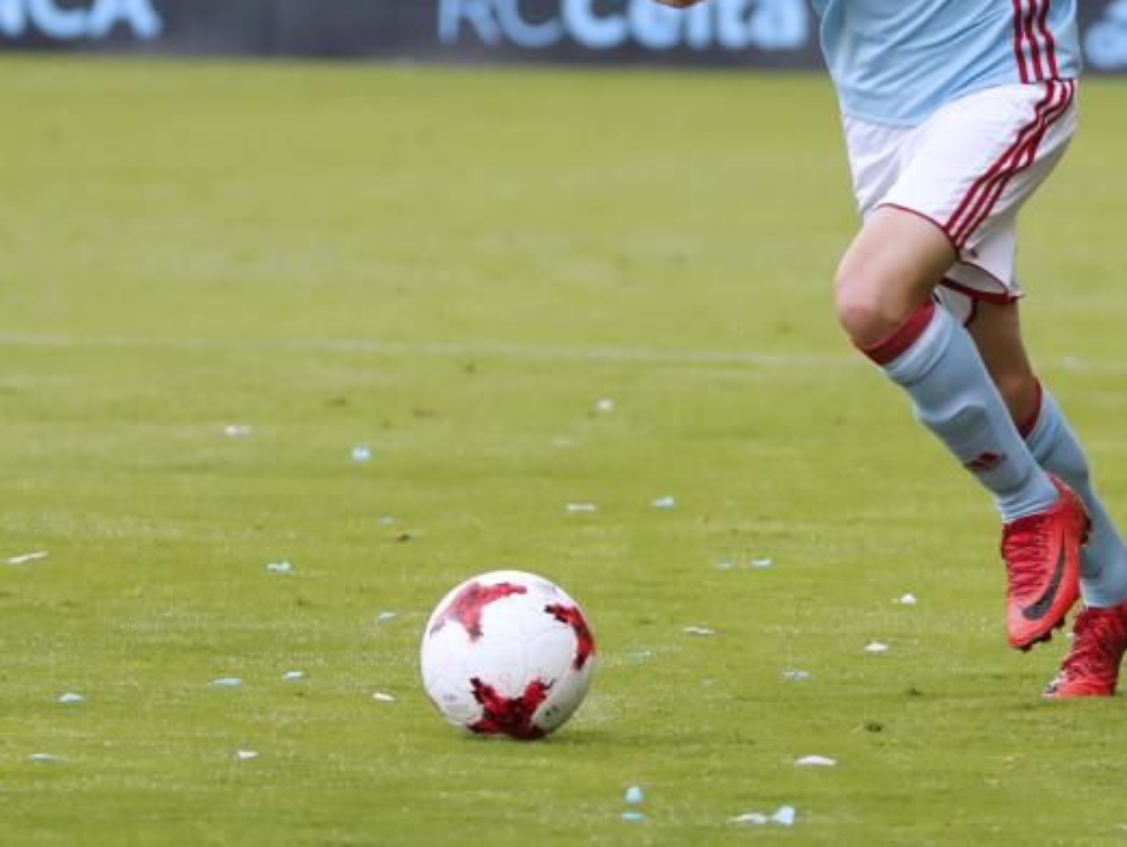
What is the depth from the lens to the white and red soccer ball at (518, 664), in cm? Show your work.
Edges: (418, 653), (596, 653)
Real size across the view ≈ 29.8 cm
Apparent size = 596 - 418 = 178 px
Focal length ≈ 7770 px
Distance = focal length * real size / apparent size = 7770 * 29.8 / 178 = 1300.8 cm
